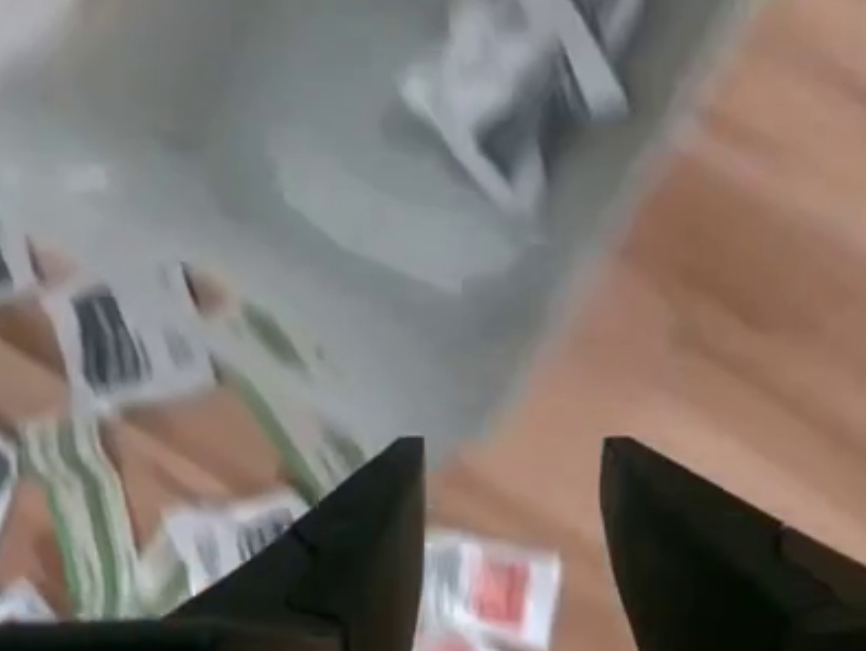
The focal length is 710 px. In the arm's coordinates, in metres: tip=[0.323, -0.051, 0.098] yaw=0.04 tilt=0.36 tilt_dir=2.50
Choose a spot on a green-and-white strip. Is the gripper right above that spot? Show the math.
Green-and-white strip: pixel (62, 451)
Going straight down, the gripper lands at: (596, 356)
Error right in the image ≈ -0.190 m
Error up in the image ≈ -0.042 m
Image right, in the arm's axes = (cos(yaw), sin(yaw)) = (cos(0.04), sin(0.04)) = (0.999, 0.040)
Image up, in the arm's axes = (-sin(yaw), cos(yaw)) = (-0.040, 0.999)
Move = error right × image right + error up × image up = -0.190 × (0.999, 0.040) + (-0.042) × (-0.040, 0.999) = (-0.188, -0.050) m
Goal = tip + move = (0.323, -0.051) + (-0.188, -0.050) = (0.135, -0.101) m
Distance to move = √((-0.188)² + (-0.050)²) = 0.195 m
Lined up (within 0.02 m)? 0.195 ≥ 0.02, so no
